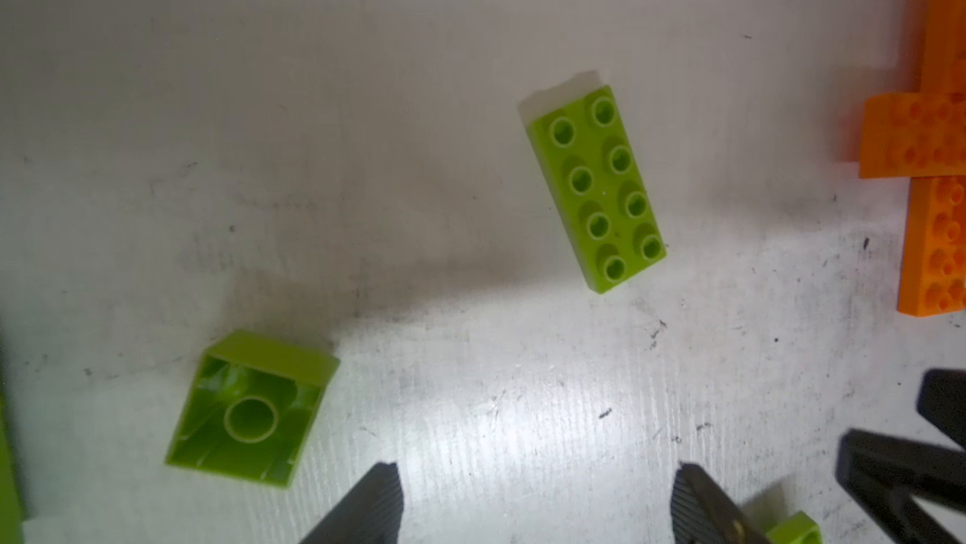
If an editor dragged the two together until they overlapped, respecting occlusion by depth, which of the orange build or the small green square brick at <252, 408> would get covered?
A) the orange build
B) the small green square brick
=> A) the orange build
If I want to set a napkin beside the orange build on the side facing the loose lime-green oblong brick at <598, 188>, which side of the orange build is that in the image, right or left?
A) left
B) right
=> A) left
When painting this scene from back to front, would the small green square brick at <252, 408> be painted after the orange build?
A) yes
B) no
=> A) yes
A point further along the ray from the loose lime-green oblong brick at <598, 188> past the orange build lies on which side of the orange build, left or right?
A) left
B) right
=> B) right
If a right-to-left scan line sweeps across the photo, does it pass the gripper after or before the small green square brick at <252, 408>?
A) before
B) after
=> A) before
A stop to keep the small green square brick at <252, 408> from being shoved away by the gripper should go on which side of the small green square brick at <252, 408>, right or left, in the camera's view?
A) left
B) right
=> A) left
